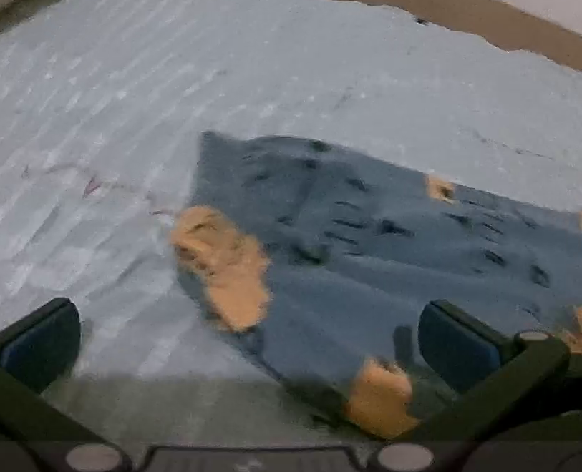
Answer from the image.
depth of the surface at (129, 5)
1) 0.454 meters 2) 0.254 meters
1

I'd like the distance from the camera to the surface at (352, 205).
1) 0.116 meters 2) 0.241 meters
2

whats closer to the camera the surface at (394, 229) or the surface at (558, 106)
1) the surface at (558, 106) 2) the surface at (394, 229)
2

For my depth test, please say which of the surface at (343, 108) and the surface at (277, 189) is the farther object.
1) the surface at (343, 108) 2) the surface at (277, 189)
1

